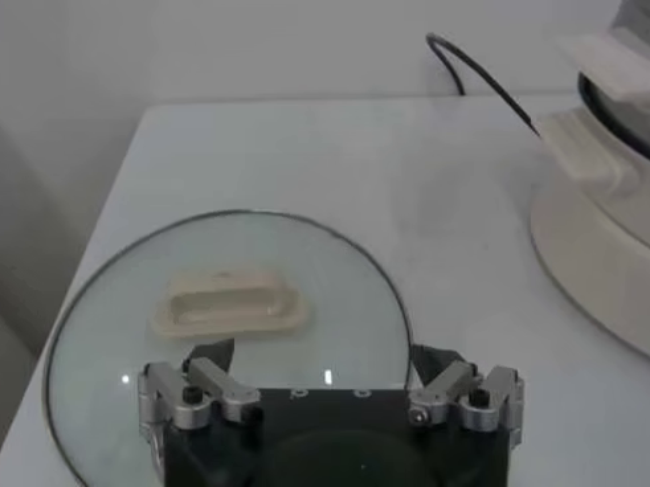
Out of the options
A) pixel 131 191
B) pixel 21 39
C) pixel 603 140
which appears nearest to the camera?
pixel 603 140

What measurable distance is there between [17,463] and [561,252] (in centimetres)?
42.6

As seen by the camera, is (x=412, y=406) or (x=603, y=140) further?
(x=603, y=140)

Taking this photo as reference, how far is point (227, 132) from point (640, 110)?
0.415m

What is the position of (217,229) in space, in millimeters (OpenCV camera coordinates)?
(-103, -13, 410)

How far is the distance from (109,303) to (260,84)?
0.368m

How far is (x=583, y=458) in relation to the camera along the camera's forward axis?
28.3cm

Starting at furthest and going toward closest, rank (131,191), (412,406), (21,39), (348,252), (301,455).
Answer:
(21,39) > (131,191) > (348,252) > (412,406) > (301,455)

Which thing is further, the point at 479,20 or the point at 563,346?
the point at 479,20

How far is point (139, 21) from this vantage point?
51.0 centimetres

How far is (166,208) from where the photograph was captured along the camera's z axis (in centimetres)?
43.9

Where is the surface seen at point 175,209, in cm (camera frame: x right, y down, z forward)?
(-15.4, -3.4, 43.8)

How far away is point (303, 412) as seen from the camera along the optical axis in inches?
5.99

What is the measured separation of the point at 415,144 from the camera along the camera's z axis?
1.740ft

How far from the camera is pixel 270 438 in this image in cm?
13.8

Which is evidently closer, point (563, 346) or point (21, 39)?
point (563, 346)

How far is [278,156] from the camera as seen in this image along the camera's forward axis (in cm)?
50.6

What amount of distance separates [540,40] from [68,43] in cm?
60.9

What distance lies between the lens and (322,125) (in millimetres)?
557

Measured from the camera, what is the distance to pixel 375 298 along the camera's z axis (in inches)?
14.12

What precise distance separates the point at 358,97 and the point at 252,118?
0.156 metres

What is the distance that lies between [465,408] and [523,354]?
0.691 feet

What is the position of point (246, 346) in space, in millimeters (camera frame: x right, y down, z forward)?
(-59, 77, 324)
